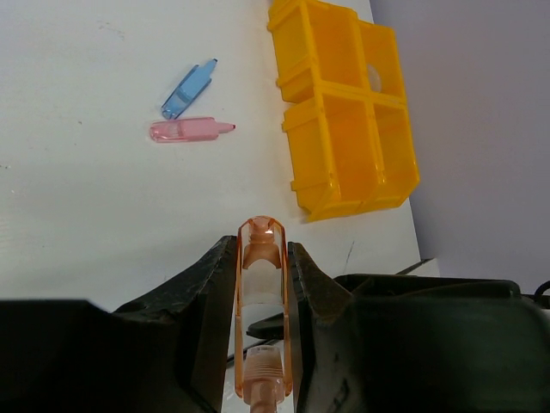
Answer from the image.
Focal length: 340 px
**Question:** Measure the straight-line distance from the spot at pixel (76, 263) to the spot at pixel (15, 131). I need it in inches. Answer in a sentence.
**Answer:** The actual distance between the spot at pixel (76, 263) and the spot at pixel (15, 131) is close to 5 in.

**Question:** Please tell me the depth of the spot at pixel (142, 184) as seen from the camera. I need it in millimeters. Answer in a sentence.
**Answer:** The spot at pixel (142, 184) appears at a camera distance of 360 mm.

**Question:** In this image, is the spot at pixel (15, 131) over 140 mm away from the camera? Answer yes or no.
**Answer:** yes

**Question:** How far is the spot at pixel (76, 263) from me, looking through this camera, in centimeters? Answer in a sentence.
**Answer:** The spot at pixel (76, 263) has a depth from the camera of 31 cm.

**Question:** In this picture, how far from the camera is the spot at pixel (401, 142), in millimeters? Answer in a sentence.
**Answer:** The spot at pixel (401, 142) is at a depth of 601 mm.

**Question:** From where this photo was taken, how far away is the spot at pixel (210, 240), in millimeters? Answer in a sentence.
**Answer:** The spot at pixel (210, 240) appears at a camera distance of 404 mm.

